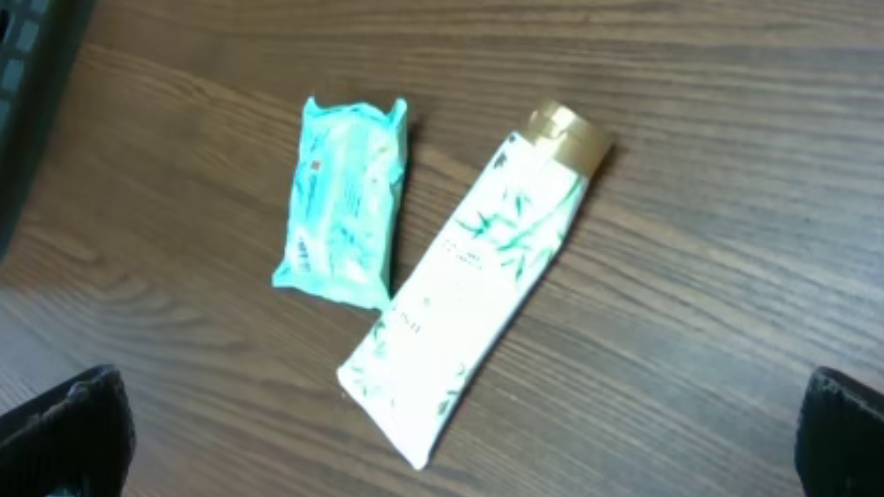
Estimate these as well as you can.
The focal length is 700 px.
- Would the claim 'the teal packet at x=354, y=144 sits to the left of the gold cap at x=564, y=136 from the camera's view' be a mistake?
A: yes
B: no
- B
- In a mirrored copy of this image, which would be further left, the gold cap at x=564, y=136 or the teal packet at x=354, y=144?
A: the teal packet
B: the gold cap
- B
